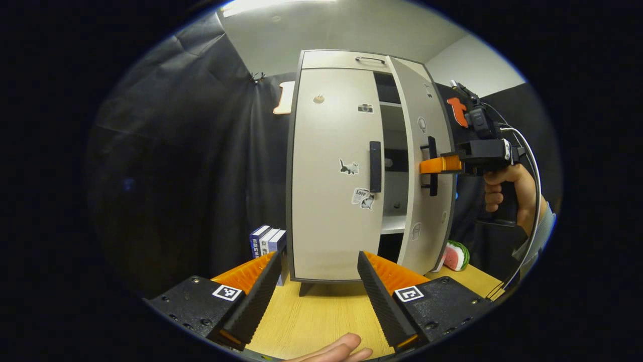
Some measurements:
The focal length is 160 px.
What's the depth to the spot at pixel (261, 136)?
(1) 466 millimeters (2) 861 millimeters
(2) 861 millimeters
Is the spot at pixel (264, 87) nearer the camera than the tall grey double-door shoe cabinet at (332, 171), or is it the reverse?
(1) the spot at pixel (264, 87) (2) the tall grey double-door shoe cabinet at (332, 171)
(2) the tall grey double-door shoe cabinet at (332, 171)
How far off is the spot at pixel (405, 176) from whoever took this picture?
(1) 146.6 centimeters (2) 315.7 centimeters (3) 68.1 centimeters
(3) 68.1 centimeters
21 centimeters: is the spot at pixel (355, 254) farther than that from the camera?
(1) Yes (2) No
(1) Yes
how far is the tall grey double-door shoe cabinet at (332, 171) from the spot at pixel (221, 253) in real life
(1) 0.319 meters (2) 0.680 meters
(2) 0.680 meters
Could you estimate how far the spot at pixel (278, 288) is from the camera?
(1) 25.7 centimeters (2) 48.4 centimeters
(2) 48.4 centimeters
